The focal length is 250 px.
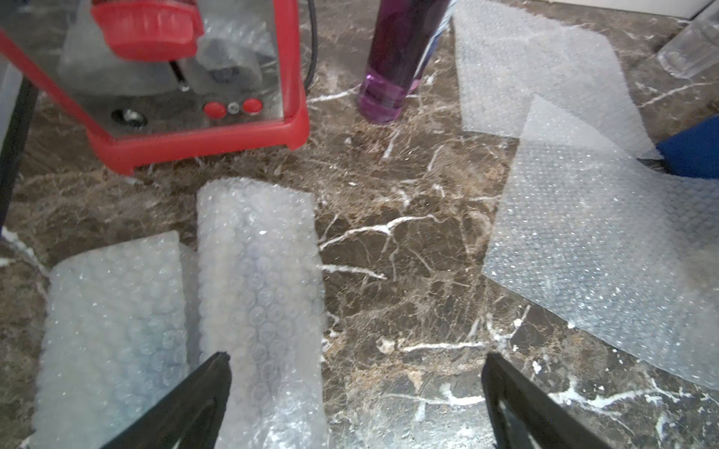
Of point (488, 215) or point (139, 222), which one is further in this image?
point (488, 215)

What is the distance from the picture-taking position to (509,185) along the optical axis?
30.4cm

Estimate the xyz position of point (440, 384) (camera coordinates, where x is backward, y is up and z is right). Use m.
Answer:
(-0.221, -0.132, 0.074)

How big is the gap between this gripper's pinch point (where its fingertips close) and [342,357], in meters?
0.132

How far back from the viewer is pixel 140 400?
0.132 metres

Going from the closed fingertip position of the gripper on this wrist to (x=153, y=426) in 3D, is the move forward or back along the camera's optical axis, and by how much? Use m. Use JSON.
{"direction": "back", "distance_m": 0.033}

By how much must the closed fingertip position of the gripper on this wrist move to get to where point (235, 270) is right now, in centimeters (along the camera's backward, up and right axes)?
(-5.9, 2.4, -7.4)

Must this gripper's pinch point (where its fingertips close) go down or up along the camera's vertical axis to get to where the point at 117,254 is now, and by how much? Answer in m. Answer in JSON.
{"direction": "up", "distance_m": 0.032}

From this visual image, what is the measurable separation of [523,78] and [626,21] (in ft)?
1.086

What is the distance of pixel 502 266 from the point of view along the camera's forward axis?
0.877 feet

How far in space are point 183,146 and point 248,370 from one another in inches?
6.88

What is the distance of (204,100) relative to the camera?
18.5 centimetres

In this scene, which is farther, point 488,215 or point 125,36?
point 488,215

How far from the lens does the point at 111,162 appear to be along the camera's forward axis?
0.201 metres

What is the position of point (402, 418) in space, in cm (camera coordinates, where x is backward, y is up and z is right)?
(-20.8, -15.1, 3.8)

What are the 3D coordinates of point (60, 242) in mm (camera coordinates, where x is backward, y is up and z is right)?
(-203, -14, -240)

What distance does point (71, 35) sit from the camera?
13.1 centimetres

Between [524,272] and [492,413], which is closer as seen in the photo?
[492,413]

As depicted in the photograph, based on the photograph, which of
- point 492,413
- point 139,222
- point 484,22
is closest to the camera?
point 492,413

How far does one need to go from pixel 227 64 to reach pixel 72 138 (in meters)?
0.186

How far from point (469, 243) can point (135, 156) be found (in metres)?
0.314

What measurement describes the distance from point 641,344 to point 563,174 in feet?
0.634

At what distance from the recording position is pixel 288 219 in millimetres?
182

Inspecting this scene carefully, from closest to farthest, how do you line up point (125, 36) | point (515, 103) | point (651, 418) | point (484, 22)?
point (125, 36)
point (651, 418)
point (515, 103)
point (484, 22)

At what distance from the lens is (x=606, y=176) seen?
33.8 centimetres

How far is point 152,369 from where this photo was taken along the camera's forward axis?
0.456 ft

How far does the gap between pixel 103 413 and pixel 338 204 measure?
202 mm
